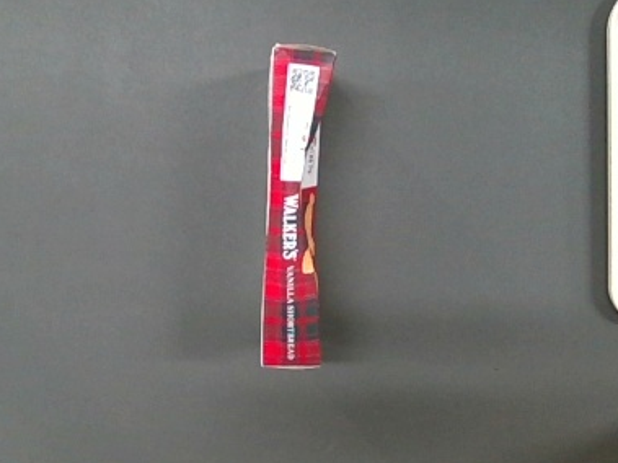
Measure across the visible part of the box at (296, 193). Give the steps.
Actual size ≈ 20.9 cm
Endpoints: (288, 366), (303, 46)
Size in pixels = √((303 - 288)² + (366 - 46)²) = 320 px
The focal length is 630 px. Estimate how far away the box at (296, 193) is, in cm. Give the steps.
Depth = focal length × actual size / size in pixels = 630 × 20.9 / 320 = 41.1 cm
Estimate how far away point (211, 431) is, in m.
0.550
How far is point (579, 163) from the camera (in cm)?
49.0
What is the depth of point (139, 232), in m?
0.519
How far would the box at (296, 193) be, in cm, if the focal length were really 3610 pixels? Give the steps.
Depth = focal length × actual size / size in pixels = 3610 × 20.9 / 320 = 235.8 cm
